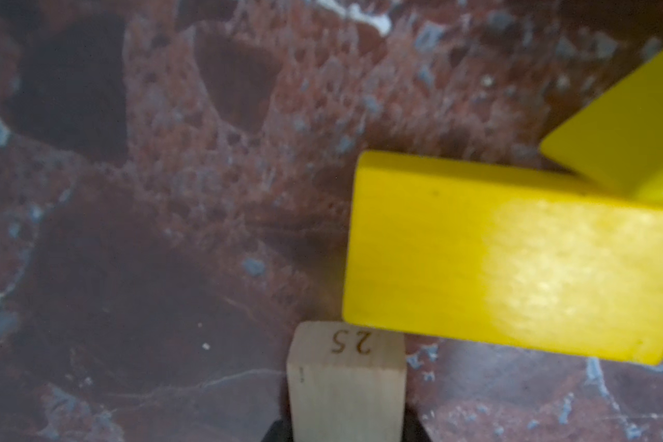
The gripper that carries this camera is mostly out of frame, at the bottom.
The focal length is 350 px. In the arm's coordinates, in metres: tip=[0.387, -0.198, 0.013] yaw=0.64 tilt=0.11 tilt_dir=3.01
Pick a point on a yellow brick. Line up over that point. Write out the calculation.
Yellow brick: at (523, 261)
Where the gripper would land: (347, 438)
Gap right in the image ≈ 0.032 m
Gap up in the image ≈ 0.058 m
Image right, in the arm's axes = (cos(yaw), sin(yaw)) = (cos(0.64), sin(0.64)) = (0.802, 0.597)
Image up, in the arm's axes = (-sin(yaw), cos(yaw)) = (-0.597, 0.802)
Move = gap right × image right + gap up × image up = 0.032 × (0.802, 0.597) + 0.058 × (-0.597, 0.802) = (-0.009, 0.066) m
Target = tip + move = (0.387, -0.198) + (-0.009, 0.066) = (0.378, -0.132) m
Length of the move = √((-0.009)² + 0.066²) = 0.067 m
Lined up before moving (within 0.02 m)? 0.067 ≥ 0.02, so no
